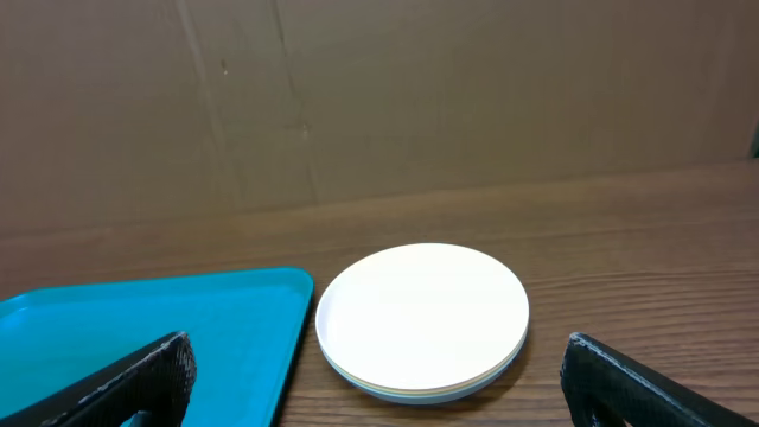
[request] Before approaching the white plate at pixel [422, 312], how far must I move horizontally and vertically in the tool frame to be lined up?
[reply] right: 4.2 cm and down: 16.3 cm
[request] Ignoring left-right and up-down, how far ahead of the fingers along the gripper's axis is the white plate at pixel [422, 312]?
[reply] 21.6 cm
